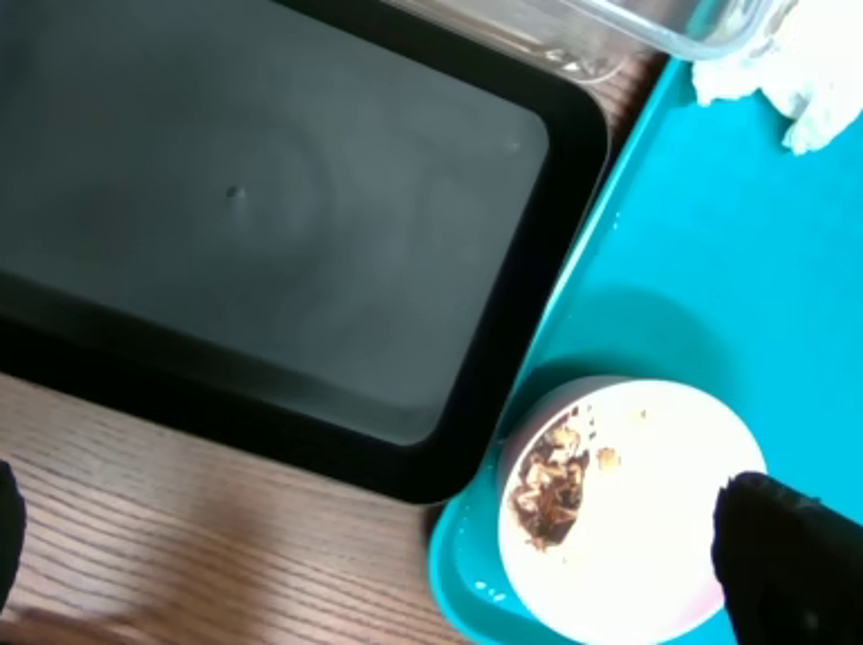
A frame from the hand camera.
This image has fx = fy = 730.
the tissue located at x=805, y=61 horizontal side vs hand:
Right
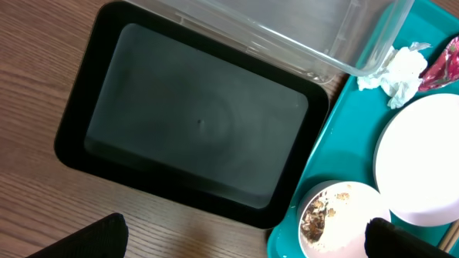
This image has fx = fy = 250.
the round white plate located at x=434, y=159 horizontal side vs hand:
Right
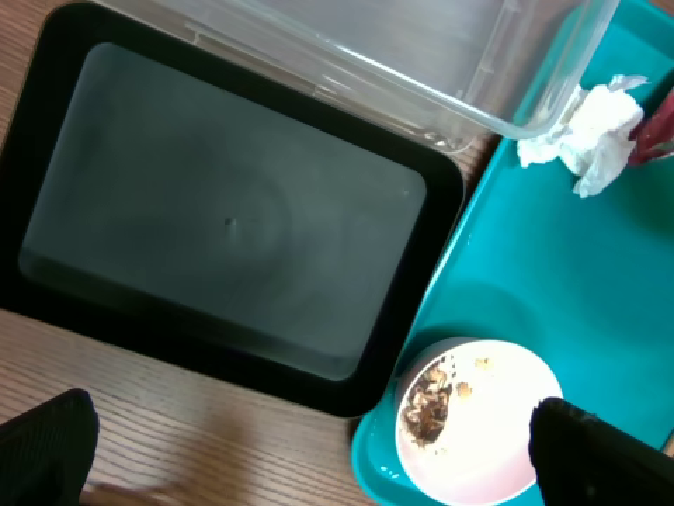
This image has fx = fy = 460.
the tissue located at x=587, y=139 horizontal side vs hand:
Right
